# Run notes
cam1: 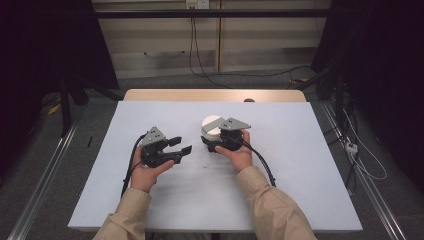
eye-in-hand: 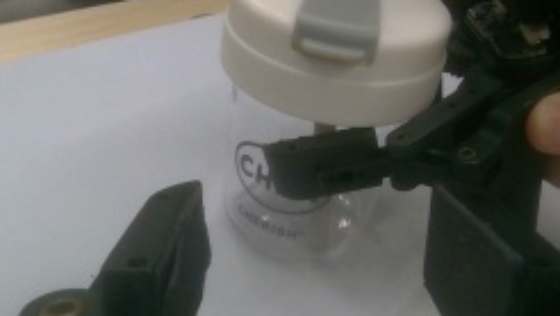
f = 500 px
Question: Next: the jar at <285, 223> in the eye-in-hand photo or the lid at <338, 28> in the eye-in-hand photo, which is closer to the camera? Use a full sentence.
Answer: When the jar at <285, 223> in the eye-in-hand photo and the lid at <338, 28> in the eye-in-hand photo are compared by distance to the camera, the closer is the lid.

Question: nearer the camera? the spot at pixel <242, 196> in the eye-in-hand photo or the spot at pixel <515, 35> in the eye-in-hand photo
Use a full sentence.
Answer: Checking the spot at pixel <242, 196> in the eye-in-hand photo against the spot at pixel <515, 35> in the eye-in-hand photo, the one with less depth is the spot at pixel <515, 35> in the eye-in-hand photo.

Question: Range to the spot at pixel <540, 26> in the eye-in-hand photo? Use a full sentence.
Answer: Seen from the camera, the spot at pixel <540, 26> in the eye-in-hand photo lies at a depth of 169mm.

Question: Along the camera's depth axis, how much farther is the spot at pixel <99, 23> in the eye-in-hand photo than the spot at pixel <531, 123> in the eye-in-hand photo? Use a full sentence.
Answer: Seen from the camera, the spot at pixel <99, 23> in the eye-in-hand photo lies further off than the spot at pixel <531, 123> in the eye-in-hand photo by about 287mm.

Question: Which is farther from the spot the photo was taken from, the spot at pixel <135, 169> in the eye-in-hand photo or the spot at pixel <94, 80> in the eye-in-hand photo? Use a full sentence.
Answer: From the camera's viewpoint, the farther of the spot at pixel <135, 169> in the eye-in-hand photo and the spot at pixel <94, 80> in the eye-in-hand photo is the spot at pixel <94, 80> in the eye-in-hand photo.

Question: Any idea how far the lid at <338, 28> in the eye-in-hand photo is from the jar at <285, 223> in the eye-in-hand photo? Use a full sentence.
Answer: Measured point to point, the lid at <338, 28> in the eye-in-hand photo and the jar at <285, 223> in the eye-in-hand photo are 93mm apart.

